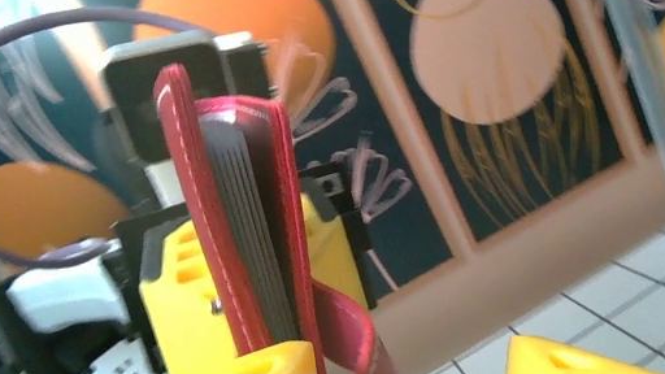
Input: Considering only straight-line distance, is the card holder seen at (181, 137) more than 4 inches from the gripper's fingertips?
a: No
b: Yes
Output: a
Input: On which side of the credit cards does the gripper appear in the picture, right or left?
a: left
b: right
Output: b
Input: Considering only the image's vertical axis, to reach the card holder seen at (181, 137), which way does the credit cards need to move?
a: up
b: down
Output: a
